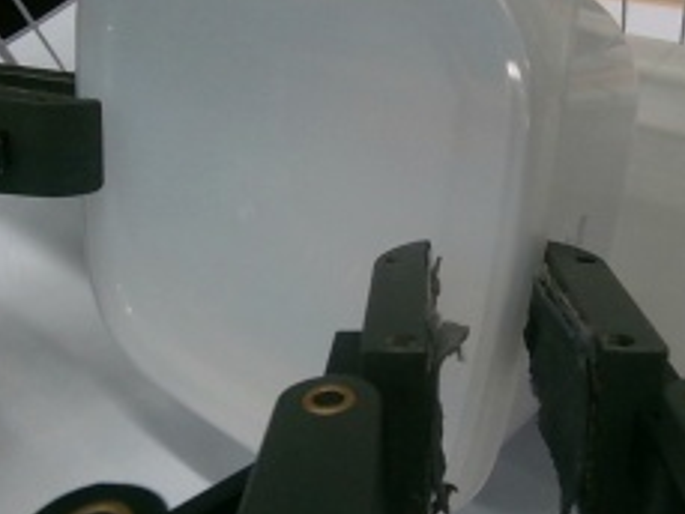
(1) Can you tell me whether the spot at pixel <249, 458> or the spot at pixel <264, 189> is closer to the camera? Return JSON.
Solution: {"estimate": "spot at pixel <264, 189>"}
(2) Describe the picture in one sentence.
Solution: Dark gripper fingers with worn, frayed pads are close to a large translucent whitish plastic container on a pale surface, with another dark gripper part at the left edge.
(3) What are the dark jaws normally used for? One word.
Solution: Gripping
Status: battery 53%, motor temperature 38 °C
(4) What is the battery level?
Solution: 53%
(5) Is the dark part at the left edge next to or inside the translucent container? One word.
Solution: Next
